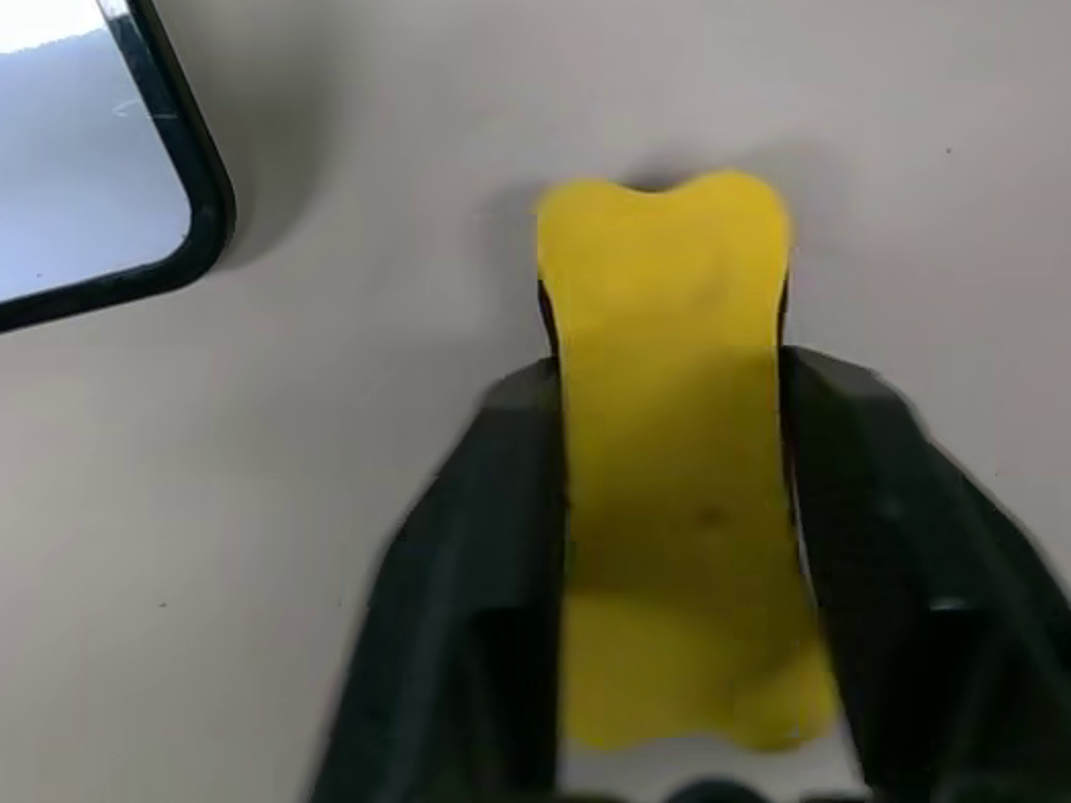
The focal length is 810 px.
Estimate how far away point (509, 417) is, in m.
0.079
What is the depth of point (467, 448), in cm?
7.5
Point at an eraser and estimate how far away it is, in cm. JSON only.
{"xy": [669, 436], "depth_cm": 9.1}
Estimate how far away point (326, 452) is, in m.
0.119
